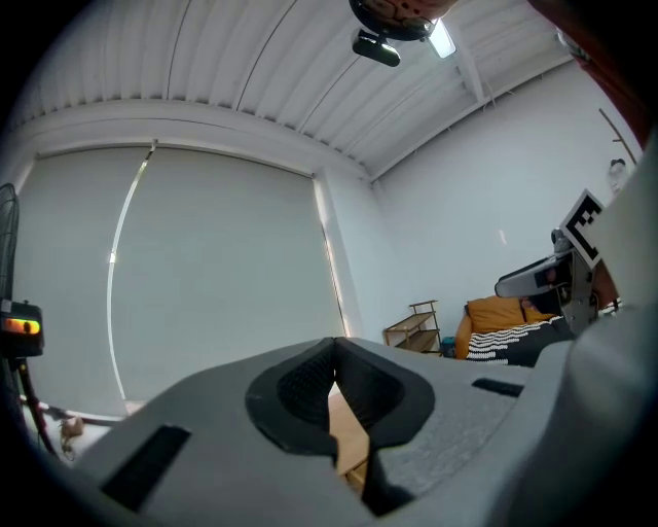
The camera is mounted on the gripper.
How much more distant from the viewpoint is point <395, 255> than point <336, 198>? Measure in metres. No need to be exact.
About 0.4m.

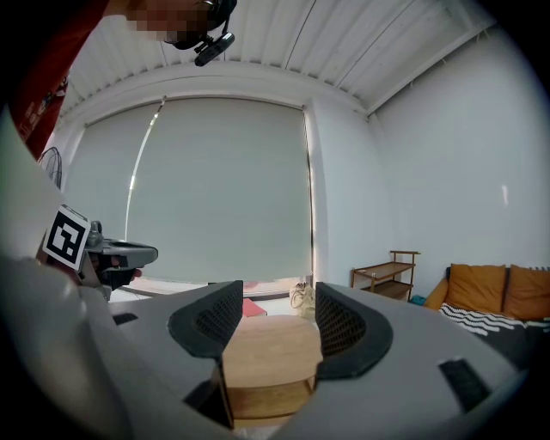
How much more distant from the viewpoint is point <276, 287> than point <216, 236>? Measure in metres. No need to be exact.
About 0.2m.

